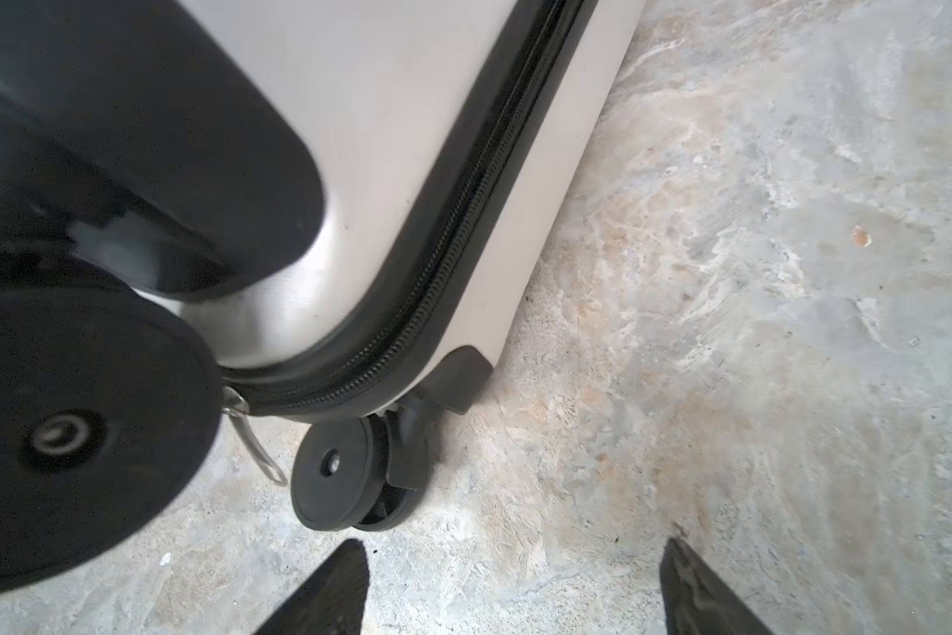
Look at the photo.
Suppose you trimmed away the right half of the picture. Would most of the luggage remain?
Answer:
Yes.
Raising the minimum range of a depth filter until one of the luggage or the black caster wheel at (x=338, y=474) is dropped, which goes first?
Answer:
The luggage.
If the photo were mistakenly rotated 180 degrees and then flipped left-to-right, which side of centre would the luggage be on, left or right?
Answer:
Left.
